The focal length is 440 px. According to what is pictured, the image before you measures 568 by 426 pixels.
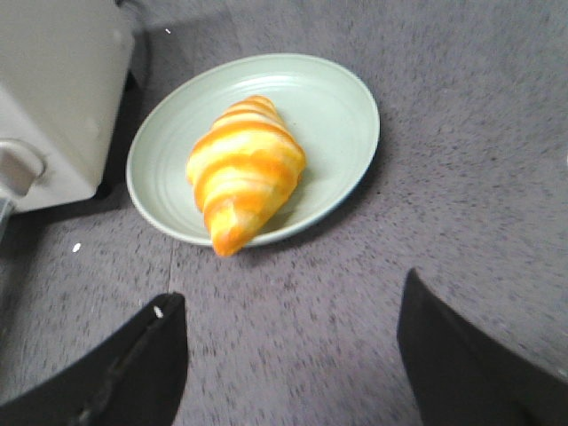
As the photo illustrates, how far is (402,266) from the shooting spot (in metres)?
0.275

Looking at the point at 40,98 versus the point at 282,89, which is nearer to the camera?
the point at 40,98

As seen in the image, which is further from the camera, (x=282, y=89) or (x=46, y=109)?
(x=282, y=89)

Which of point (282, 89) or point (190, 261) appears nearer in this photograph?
point (190, 261)

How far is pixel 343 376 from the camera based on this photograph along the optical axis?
24.4cm

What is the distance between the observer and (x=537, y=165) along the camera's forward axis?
29.9 cm

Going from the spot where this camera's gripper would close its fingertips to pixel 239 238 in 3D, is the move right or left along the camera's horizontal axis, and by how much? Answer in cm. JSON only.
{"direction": "left", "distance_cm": 2.8}

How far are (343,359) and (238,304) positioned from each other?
0.247ft

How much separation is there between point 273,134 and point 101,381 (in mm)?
223

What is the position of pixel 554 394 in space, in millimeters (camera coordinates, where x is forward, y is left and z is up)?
(67, -42, -29)

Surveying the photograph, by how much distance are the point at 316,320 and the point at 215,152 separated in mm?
124

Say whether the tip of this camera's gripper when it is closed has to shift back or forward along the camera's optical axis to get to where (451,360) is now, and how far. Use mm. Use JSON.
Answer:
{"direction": "back", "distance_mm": 33}

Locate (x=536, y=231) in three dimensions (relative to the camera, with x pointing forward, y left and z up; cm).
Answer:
(27.1, -15.7, -1.7)

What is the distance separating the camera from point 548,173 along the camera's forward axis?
0.963 feet

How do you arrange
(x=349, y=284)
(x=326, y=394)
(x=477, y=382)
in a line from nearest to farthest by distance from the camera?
1. (x=477, y=382)
2. (x=326, y=394)
3. (x=349, y=284)

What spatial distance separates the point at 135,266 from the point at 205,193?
0.290ft

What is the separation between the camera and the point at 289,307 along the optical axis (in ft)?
0.900

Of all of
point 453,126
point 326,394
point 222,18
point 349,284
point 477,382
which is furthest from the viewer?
point 222,18

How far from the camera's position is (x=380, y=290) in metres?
0.269

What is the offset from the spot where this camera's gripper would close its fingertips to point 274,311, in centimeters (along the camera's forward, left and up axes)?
(15.8, 0.7, -3.7)

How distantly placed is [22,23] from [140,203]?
133mm

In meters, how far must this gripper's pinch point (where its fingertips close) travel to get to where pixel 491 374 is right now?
0.054

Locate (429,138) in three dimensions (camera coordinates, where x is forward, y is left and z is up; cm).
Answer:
(33.2, -11.2, 4.9)

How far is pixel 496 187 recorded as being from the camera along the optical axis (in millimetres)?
295

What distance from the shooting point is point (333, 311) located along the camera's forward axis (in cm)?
26.7

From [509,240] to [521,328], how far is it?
56 millimetres

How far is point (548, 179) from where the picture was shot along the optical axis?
0.954ft
